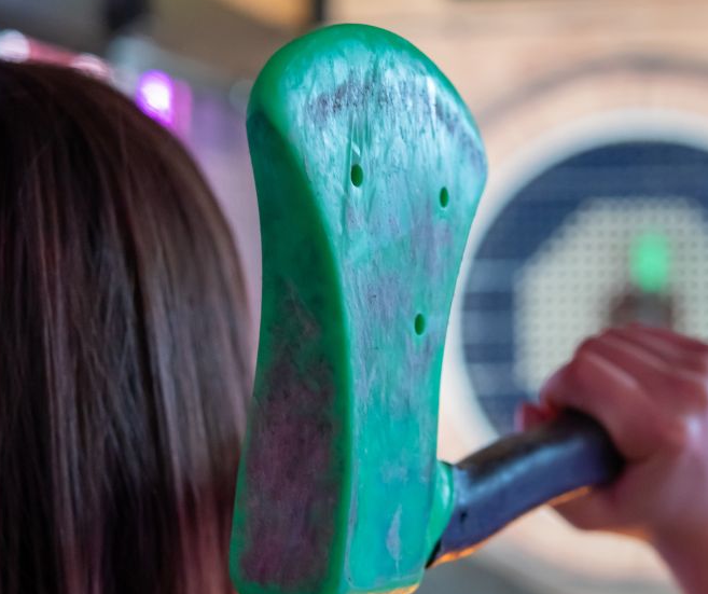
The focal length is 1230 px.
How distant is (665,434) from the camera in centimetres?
48

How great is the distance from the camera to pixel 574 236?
74.6 inches

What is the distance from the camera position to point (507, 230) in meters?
1.92

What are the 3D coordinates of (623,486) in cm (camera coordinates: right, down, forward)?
(11, 8, 49)

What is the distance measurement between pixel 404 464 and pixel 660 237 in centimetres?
163

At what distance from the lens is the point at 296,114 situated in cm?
25

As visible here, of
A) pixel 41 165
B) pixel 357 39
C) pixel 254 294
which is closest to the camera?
pixel 357 39

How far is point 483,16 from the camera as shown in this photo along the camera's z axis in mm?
1955

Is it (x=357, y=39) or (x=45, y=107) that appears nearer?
(x=357, y=39)

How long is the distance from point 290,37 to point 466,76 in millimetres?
323

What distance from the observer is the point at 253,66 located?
1.72 m

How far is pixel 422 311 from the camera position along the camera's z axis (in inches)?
12.1

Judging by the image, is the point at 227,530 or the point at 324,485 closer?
the point at 324,485

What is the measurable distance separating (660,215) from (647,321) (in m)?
0.17

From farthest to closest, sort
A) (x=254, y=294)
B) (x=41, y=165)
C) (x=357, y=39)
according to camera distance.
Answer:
(x=254, y=294), (x=41, y=165), (x=357, y=39)

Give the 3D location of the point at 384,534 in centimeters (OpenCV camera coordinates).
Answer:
(1, 6, 30)

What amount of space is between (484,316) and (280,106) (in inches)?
66.4

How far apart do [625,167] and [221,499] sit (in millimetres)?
1622

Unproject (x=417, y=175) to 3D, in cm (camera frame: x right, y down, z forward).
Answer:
(2, -3, 30)

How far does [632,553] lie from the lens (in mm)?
1864

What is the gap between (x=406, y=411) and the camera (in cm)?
30

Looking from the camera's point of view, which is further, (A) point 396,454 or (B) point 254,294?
(B) point 254,294

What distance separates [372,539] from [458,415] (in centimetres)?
165
